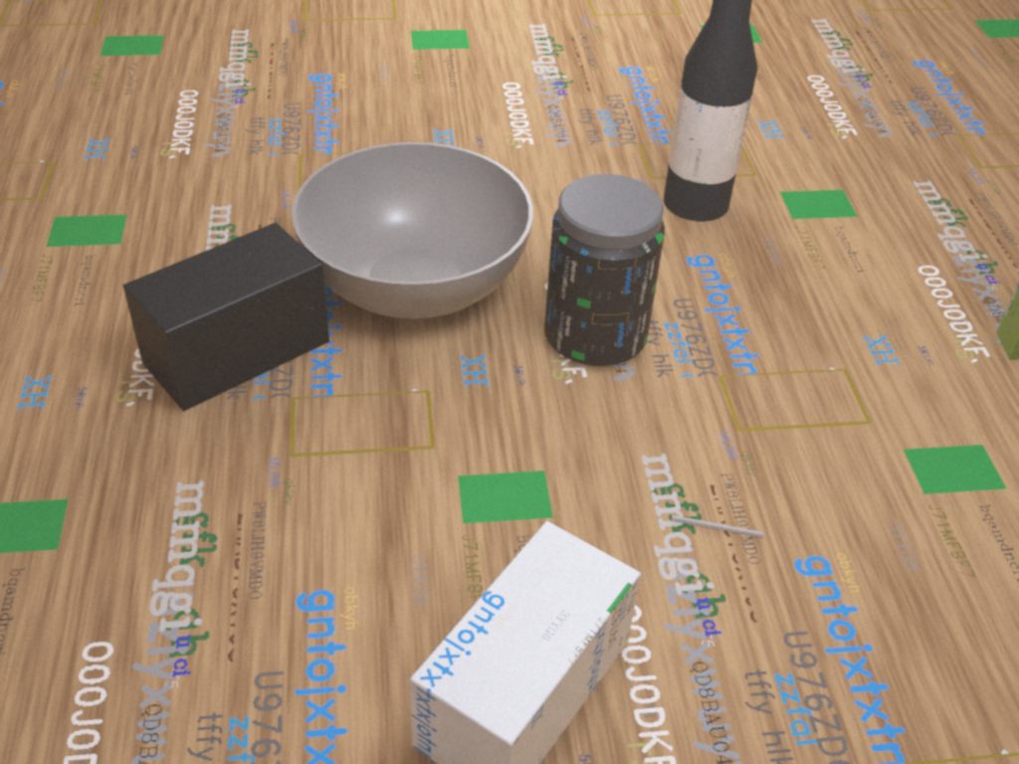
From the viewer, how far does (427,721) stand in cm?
62.6

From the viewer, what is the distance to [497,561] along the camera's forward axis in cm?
75.3

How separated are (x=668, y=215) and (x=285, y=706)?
1.849 ft

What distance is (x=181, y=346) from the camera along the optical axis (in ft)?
2.628

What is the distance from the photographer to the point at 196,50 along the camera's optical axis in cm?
121.4

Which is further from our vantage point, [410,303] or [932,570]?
[410,303]

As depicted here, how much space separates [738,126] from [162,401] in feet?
1.686

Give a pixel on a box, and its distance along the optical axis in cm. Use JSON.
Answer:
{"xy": [228, 314], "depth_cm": 81.3}

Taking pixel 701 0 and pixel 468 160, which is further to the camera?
pixel 701 0

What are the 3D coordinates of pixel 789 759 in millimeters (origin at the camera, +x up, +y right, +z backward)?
(-215, 159, -661)

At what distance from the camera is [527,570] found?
661 mm

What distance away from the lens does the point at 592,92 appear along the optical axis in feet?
3.883

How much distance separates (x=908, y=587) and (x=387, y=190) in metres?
0.521

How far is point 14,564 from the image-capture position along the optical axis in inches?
29.03

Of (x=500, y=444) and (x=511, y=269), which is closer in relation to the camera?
(x=500, y=444)

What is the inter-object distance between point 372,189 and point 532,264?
14.9 cm

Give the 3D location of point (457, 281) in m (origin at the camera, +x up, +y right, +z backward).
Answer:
(0.074, -0.038, -0.847)

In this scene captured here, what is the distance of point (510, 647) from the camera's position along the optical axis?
2.047ft
